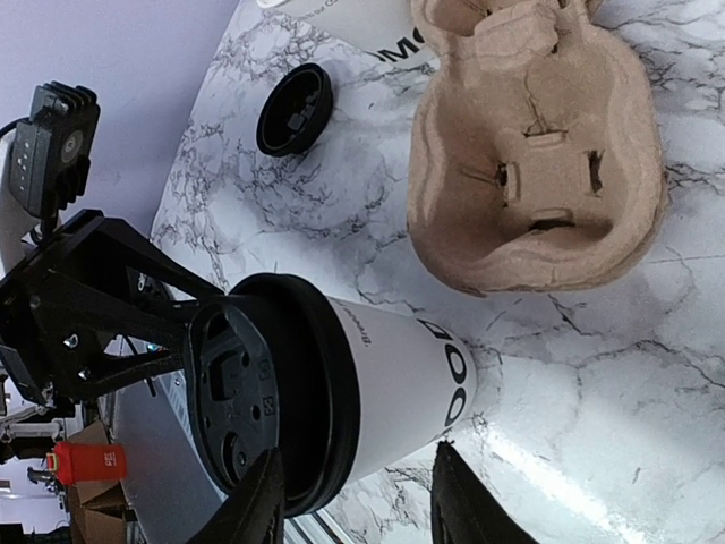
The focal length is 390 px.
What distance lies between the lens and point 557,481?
0.480 feet

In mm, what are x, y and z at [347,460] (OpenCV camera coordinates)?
(-2, 55, 103)

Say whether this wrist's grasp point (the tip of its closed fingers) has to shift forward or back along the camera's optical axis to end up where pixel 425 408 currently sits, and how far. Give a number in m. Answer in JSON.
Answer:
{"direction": "forward", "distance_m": 0.045}

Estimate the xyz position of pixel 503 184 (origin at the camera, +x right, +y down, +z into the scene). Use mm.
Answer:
(72, -41, 176)

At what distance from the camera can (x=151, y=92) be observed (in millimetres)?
557

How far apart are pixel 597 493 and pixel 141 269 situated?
0.246m

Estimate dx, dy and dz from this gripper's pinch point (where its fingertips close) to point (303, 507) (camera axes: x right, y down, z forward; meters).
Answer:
(-0.016, 0.020, 0.009)

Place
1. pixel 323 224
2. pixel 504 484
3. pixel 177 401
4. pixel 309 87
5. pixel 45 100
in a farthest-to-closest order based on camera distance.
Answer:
pixel 177 401 → pixel 309 87 → pixel 323 224 → pixel 504 484 → pixel 45 100

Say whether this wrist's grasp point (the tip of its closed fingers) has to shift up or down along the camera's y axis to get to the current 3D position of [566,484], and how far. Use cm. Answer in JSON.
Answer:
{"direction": "down", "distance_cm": 4.7}

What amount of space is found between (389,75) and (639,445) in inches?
10.88

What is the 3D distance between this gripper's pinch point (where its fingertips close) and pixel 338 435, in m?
0.011

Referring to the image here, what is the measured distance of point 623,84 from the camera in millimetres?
103

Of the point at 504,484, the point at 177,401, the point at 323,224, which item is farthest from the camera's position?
the point at 177,401

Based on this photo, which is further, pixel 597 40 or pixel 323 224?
pixel 323 224

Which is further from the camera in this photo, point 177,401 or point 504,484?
point 177,401

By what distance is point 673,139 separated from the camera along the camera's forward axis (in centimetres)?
12.9

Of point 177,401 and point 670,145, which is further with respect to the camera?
point 177,401

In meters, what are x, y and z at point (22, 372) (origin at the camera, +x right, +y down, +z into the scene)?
(-0.155, 0.048, 0.133)

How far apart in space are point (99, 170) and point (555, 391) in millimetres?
707

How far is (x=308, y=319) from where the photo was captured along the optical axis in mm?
113

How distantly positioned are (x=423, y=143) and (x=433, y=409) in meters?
0.110

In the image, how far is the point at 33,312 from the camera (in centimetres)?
12.5

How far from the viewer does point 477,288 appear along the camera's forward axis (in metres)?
0.137

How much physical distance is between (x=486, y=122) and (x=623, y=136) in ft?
0.267

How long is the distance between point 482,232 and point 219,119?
43.6cm

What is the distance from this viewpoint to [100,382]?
0.510ft

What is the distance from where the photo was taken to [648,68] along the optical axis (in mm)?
137
